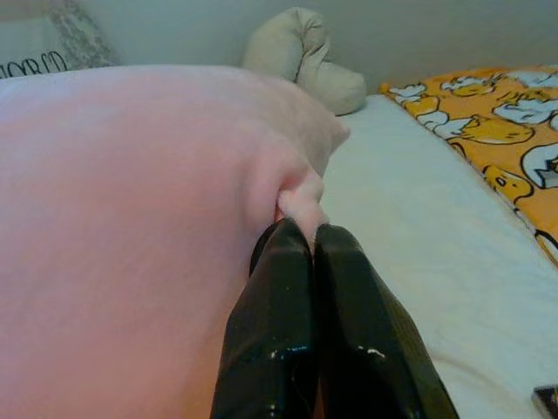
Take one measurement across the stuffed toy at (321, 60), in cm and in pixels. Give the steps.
True span ≈ 34.2 cm
Edge pixels: (257, 28), (365, 83)
Span in pixels = sqrt((365 - 257)^2 + (83 - 28)^2) = 121 px
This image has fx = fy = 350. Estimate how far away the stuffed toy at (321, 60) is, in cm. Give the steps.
Distance = focal length * true span / span in pixels = 350 * 34.2 / 121 = 98.9 cm
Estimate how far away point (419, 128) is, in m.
0.814
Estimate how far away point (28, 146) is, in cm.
10.9
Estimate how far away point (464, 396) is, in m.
0.290
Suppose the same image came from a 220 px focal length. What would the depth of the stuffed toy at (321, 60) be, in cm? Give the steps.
Distance = focal length * true span / span in pixels = 220 * 34.2 / 121 = 62.2 cm
